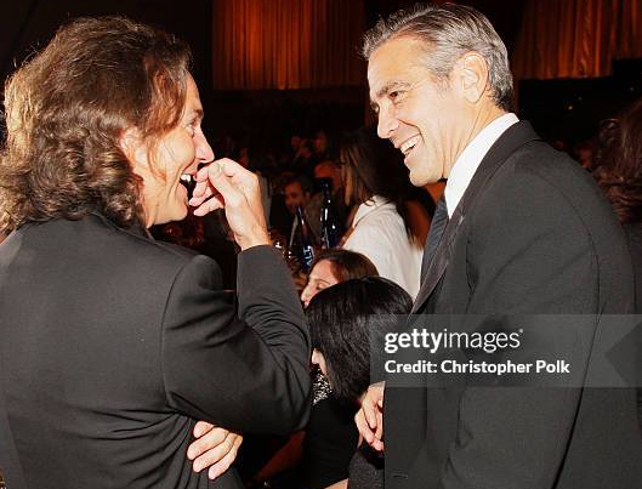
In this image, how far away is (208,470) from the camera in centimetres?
119

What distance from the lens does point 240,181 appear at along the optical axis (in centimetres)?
141

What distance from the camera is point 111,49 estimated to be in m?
1.12

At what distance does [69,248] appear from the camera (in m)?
1.07

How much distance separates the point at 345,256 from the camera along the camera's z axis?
2987 mm

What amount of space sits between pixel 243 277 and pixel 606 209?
562mm

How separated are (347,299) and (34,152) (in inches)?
48.2

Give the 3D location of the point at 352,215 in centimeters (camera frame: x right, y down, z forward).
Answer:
(17, -16, 432)

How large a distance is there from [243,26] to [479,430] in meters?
11.8

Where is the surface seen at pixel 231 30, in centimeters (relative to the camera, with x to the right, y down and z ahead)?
(-140, -333, 1248)

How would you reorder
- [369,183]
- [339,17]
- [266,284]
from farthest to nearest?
[339,17] > [369,183] > [266,284]

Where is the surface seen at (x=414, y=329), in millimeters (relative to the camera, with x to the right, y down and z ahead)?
(159, 145, 1366)

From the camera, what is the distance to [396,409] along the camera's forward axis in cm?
139

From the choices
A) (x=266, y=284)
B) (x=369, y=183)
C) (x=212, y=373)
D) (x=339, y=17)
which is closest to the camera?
(x=212, y=373)

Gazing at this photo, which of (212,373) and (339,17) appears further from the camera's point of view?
(339,17)

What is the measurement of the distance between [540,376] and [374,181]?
8.28 ft

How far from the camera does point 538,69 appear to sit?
28.8 feet

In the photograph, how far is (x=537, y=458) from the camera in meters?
1.14

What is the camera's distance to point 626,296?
1.24 m

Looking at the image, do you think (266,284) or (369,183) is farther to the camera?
(369,183)

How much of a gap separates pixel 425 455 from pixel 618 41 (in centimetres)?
790

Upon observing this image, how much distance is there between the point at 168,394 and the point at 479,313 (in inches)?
18.5
